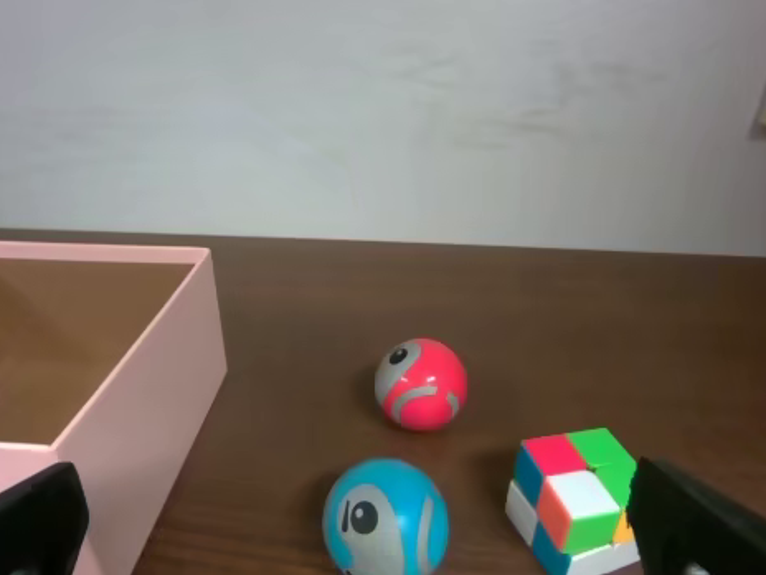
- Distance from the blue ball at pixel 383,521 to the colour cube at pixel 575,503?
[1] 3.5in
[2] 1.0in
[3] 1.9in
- 1
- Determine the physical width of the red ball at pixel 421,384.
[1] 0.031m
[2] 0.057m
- 2
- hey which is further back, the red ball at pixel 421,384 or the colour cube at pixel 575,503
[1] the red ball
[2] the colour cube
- 1
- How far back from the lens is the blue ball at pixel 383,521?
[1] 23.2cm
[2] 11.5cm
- 1
